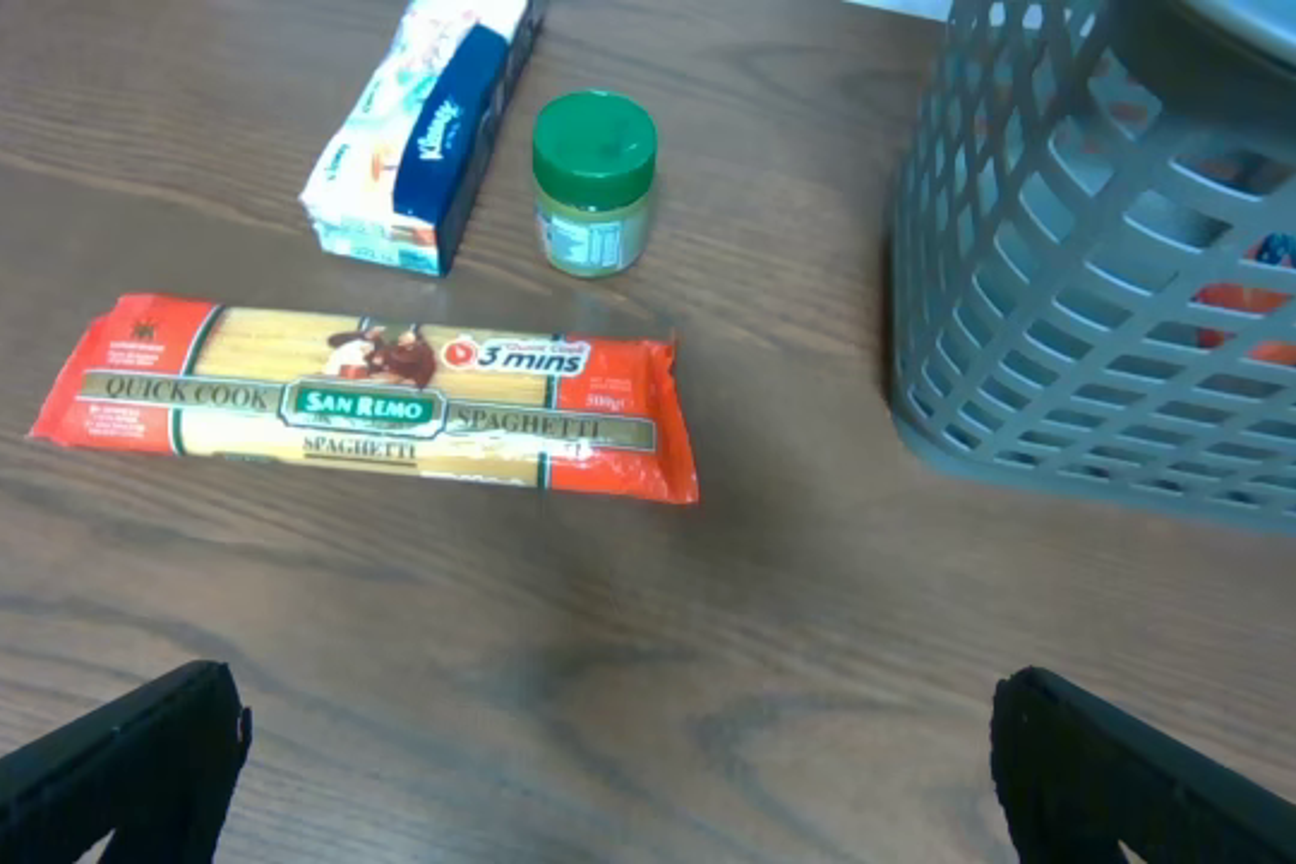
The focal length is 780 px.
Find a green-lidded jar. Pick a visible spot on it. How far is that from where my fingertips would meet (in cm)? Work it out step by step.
Where the fingertips would meet: pixel (608, 707), depth ≈ 9.5 cm
Green-lidded jar: pixel (596, 133), depth ≈ 40.2 cm
Forward = object depth − fingertip depth = 40.2 − 9.5 = 30.7 cm
Right of the fingertips ≈ -1.0 cm
Down from the fingertips ≈ -18.8 cm
Total distance = √(forward² + right² + down²) = √(30.7² + (-1.0)² + (-18.8)²) = 36.0 cm
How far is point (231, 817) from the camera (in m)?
0.321
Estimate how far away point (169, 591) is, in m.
0.362
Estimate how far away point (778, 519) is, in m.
0.400
